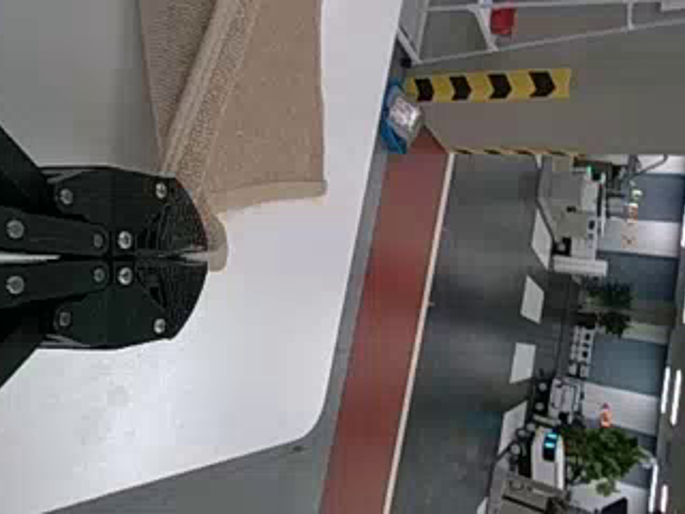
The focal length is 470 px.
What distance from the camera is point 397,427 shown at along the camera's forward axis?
293.2 centimetres

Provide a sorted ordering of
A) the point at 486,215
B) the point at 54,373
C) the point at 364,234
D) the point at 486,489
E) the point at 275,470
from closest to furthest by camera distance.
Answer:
the point at 54,373 → the point at 275,470 → the point at 364,234 → the point at 486,215 → the point at 486,489

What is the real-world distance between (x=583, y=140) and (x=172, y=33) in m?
2.558

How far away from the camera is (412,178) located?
2.684m

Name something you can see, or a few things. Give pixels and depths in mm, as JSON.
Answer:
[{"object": "towel", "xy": [272, 118], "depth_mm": 385}]

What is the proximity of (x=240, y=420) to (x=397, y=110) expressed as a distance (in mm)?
1948

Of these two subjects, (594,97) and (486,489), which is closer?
(594,97)

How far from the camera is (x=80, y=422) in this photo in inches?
11.53

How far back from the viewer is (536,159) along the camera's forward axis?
5906 mm

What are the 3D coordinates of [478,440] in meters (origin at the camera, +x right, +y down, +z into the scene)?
(1.446, 1.943, 4.862)

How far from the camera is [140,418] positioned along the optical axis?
1.076 ft

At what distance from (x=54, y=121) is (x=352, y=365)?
214.9cm

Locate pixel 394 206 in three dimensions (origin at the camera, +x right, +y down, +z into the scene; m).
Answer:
(0.288, -0.274, 2.523)

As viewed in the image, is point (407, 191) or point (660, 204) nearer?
point (407, 191)

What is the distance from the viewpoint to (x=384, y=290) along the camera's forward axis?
2.541m

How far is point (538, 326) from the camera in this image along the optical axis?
7553 mm

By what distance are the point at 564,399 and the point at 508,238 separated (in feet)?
15.728

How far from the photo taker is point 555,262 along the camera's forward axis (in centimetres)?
831.8
